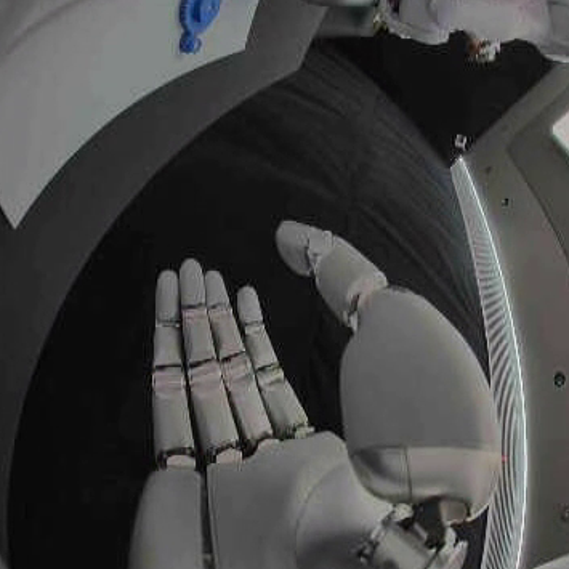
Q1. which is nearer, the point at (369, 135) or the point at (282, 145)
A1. That would be the point at (282, 145).

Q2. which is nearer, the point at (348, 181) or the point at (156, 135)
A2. That would be the point at (156, 135).

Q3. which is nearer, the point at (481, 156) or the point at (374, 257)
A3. That would be the point at (374, 257).

